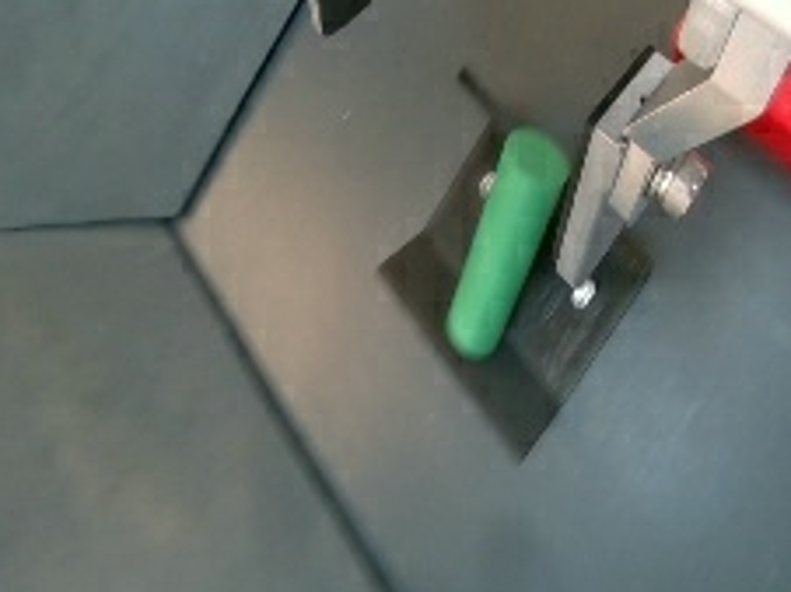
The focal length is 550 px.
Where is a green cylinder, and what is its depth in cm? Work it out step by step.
Position in the image: (533, 173)
Edge pixels: (477, 236), (534, 255)
Size in pixels = √((534 − 477)² + (255 − 236)²) = 60 px
True size ≈ 3.0 cm
Depth = focal length × true size / size in pixels = 550 × 3.0 / 60 = 27.5 cm
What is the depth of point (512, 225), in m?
0.267
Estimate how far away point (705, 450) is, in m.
0.294
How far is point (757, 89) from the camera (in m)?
0.075
